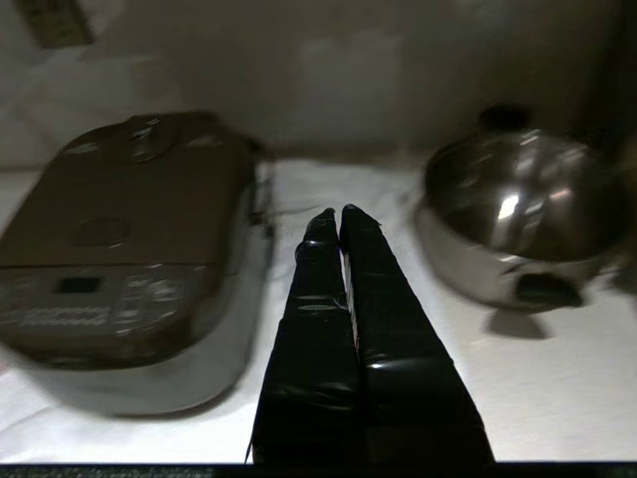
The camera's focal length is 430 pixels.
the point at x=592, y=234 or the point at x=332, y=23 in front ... the point at x=592, y=234
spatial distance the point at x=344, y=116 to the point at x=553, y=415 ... 20.6 in
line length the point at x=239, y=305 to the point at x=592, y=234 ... 17.2 in
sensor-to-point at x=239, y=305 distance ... 17.0 in
